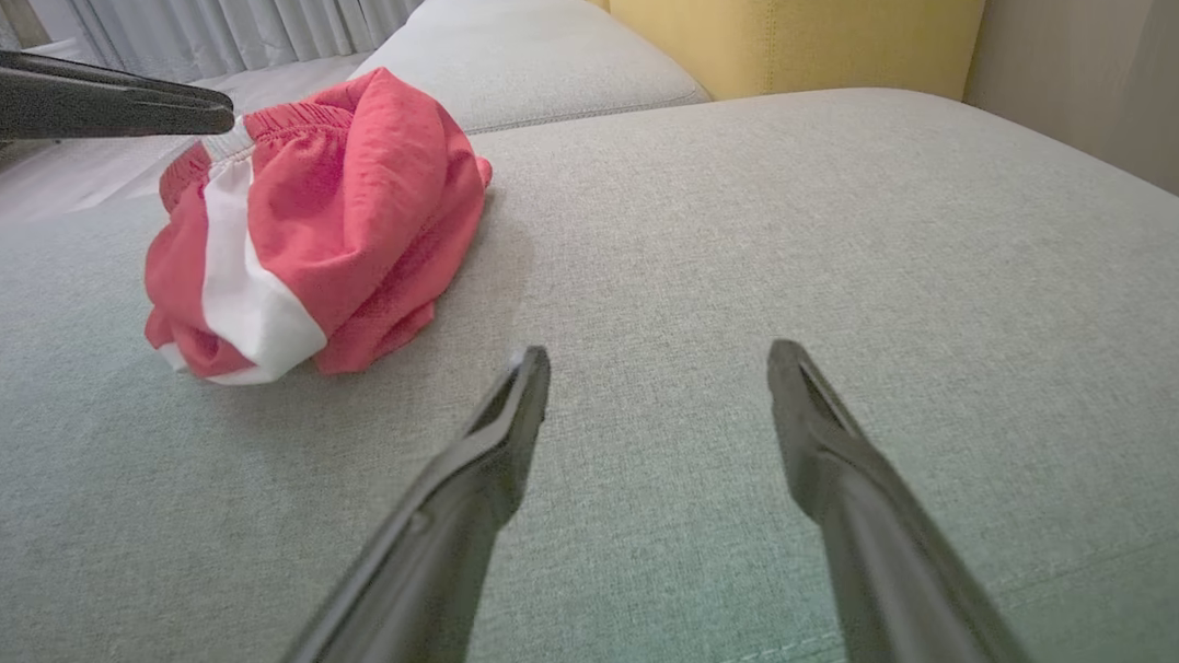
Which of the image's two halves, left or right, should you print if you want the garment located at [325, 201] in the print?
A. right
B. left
B. left
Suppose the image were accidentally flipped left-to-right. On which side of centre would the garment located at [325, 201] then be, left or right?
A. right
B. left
A. right
